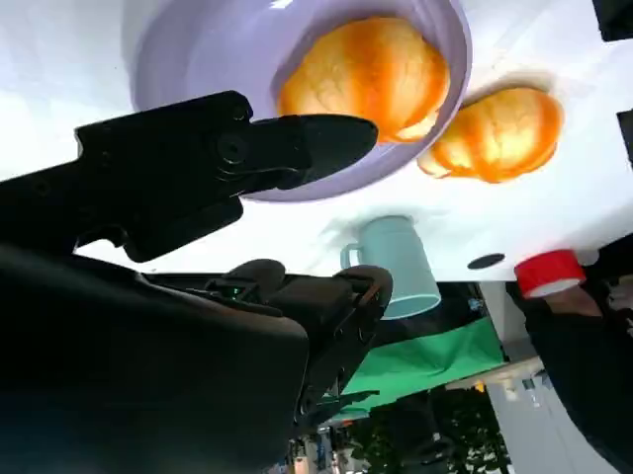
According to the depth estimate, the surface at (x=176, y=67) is 21.1 centimetres from the camera.
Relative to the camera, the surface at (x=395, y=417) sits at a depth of 203.3 centimetres.
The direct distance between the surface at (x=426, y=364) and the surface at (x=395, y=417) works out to 127.1 centimetres.
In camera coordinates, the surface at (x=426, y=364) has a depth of 93.9 centimetres.
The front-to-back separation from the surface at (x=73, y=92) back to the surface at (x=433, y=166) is 8.4 centimetres.
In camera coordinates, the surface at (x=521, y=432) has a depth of 221.9 centimetres.
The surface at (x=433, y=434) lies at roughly 198.4 centimetres from the camera.
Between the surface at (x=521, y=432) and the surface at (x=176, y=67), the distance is 265.9 centimetres.
